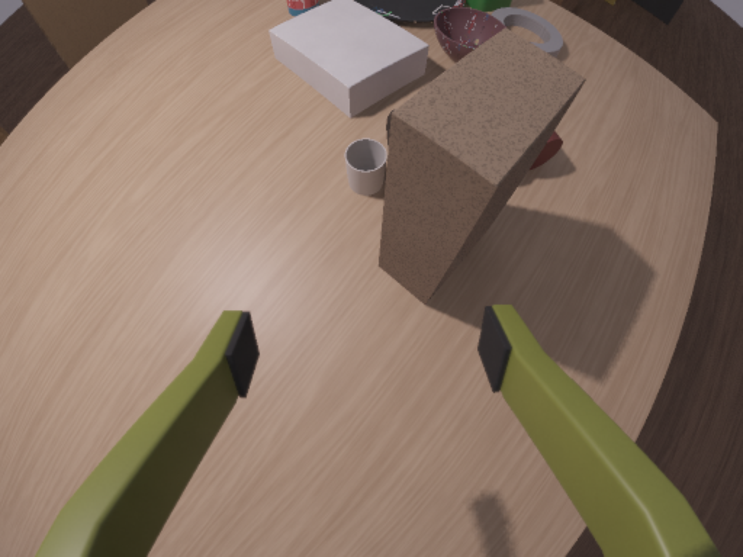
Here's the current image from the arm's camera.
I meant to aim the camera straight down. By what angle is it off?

17°

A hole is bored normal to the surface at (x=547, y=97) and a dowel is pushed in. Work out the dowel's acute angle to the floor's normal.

0°

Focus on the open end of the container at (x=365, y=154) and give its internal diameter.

1.4 in

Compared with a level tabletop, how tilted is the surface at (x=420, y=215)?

90°

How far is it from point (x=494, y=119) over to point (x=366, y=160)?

9.1 in

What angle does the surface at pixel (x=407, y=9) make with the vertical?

90°

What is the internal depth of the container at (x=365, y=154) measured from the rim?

1.7 in

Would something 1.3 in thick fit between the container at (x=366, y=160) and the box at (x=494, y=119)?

Yes

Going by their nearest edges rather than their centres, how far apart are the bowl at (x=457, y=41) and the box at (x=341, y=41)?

1.2 in

